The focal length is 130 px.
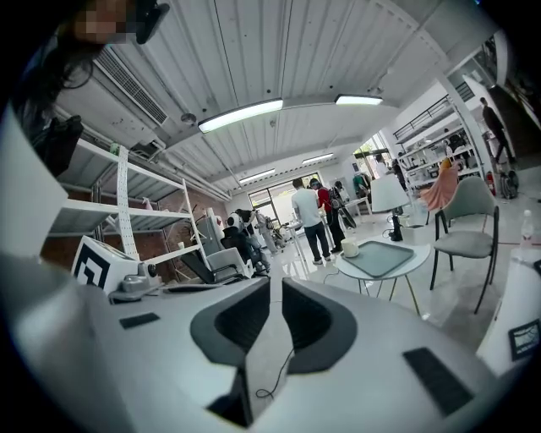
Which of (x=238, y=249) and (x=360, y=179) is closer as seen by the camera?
(x=238, y=249)

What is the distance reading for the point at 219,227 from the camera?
2.56 metres

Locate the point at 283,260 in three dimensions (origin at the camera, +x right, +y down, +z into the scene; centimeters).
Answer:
(23.3, 111.2, 302.3)

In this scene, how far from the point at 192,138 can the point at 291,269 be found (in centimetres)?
293.2

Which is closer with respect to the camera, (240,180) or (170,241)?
(170,241)

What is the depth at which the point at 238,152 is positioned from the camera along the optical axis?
295.9 centimetres

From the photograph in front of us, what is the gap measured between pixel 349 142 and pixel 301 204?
11.673ft

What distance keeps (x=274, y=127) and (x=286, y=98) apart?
0.77 metres

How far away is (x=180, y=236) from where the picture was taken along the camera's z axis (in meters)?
2.04

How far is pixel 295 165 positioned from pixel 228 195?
264.6cm

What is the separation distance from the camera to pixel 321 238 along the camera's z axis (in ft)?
6.94

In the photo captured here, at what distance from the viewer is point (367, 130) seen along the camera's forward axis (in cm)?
337.8

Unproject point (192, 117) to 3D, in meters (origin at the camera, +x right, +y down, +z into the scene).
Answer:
(-1.008, -1.215, 1.184)

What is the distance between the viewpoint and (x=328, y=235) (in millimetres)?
2591

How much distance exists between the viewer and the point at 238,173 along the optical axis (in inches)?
144.74

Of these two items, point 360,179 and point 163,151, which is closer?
point 163,151

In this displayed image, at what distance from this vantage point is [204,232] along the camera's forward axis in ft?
7.51

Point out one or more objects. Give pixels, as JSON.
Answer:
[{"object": "loose cable", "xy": [275, 388]}]
